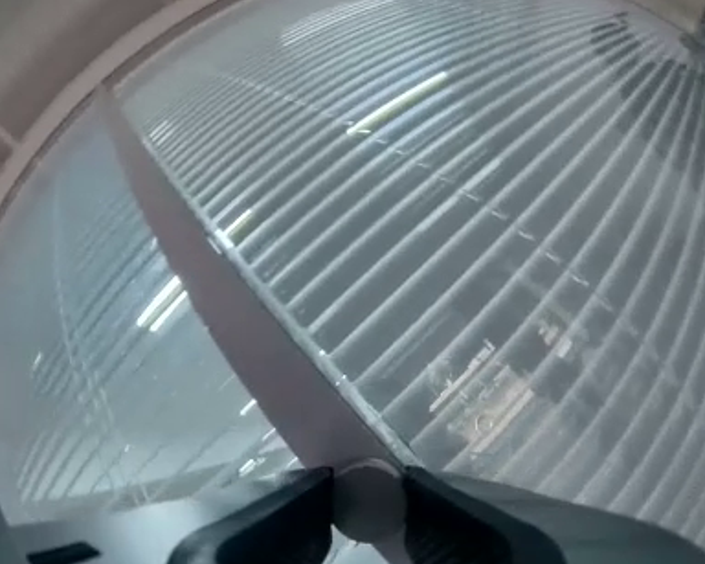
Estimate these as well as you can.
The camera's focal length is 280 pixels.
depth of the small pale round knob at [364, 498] around 3.6 inches
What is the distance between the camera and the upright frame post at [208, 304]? around 5.6 inches
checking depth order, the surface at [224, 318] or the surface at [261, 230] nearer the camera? the surface at [224, 318]
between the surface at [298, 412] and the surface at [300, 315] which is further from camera the surface at [300, 315]
